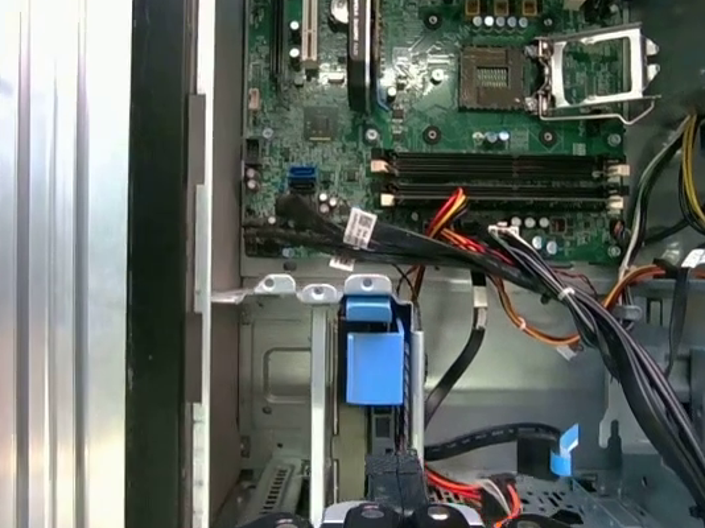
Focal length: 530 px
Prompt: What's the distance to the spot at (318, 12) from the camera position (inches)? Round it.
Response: approx. 13 in

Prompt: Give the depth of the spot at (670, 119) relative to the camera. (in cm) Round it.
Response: approx. 33 cm

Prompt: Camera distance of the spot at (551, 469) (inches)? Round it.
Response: approx. 6 in

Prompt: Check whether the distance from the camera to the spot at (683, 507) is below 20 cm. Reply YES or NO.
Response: NO

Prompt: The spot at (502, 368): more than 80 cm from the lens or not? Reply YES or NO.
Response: NO

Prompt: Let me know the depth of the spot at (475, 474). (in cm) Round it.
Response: approx. 35 cm

